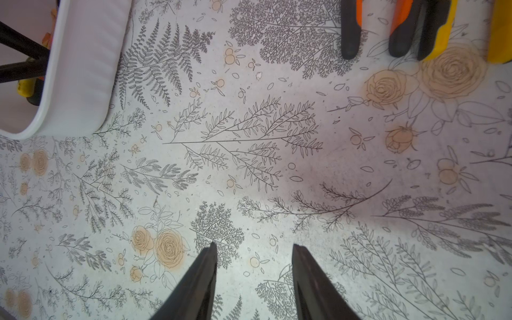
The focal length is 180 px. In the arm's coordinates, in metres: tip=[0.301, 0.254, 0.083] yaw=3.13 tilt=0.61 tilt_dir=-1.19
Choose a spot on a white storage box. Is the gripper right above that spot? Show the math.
White storage box: pixel (70, 112)
Where the gripper would land: (273, 224)
Gap right in the image ≈ -0.202 m
Gap up in the image ≈ 0.100 m
Image right, in the arm's axes = (cos(yaw), sin(yaw)) = (cos(3.13), sin(3.13)) = (-1.000, 0.012)
Image up, in the arm's axes = (-sin(yaw), cos(yaw)) = (-0.012, -1.000)
Move = gap right * image right + gap up * image up = -0.202 * (-1.000, 0.012) + 0.100 * (-0.012, -1.000) = (0.201, -0.102) m
New position = tip + move = (0.301, 0.254) + (0.201, -0.102) = (0.502, 0.152) m
Length of the move = sqrt(0.201^2 + (-0.102)^2) = 0.225 m
Lined up (within 0.02 m)? 0.225 >= 0.02, so no
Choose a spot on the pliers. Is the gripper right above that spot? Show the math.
Pliers: pixel (440, 17)
Where the gripper would land: (273, 224)
Gap right in the image ≈ 0.117 m
Gap up in the image ≈ 0.141 m
Image right, in the arm's axes = (cos(yaw), sin(yaw)) = (cos(3.13), sin(3.13)) = (-1.000, 0.012)
Image up, in the arm's axes = (-sin(yaw), cos(yaw)) = (-0.012, -1.000)
Move = gap right * image right + gap up * image up = 0.117 * (-1.000, 0.012) + 0.141 * (-0.012, -1.000) = (-0.119, -0.140) m
New position = tip + move = (0.301, 0.254) + (-0.119, -0.140) = (0.182, 0.114) m
Length of the move = sqrt((-0.119)^2 + (-0.140)^2) = 0.184 m
Lined up (within 0.02 m)? 0.184 >= 0.02, so no
